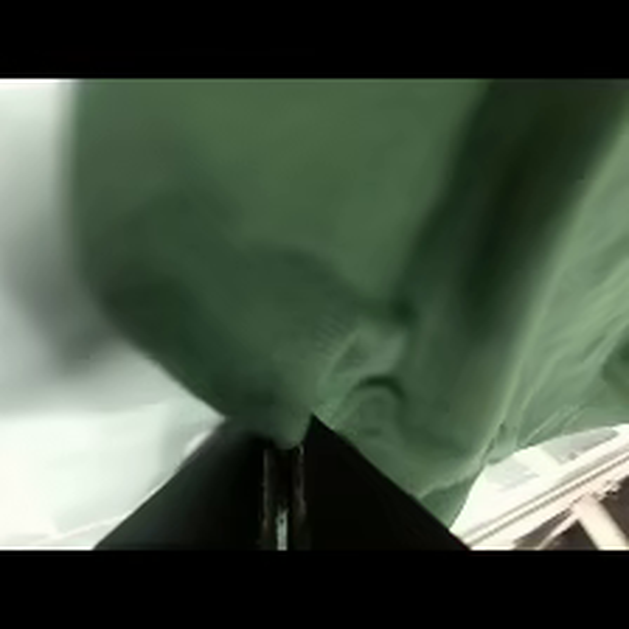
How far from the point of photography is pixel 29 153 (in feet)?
0.309

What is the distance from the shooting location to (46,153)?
0.313 ft

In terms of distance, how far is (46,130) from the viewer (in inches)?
3.66

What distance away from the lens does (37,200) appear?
10.0cm

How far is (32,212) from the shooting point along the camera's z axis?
0.101 m

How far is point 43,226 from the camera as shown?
10.3 cm

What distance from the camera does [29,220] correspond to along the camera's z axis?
10.1 cm
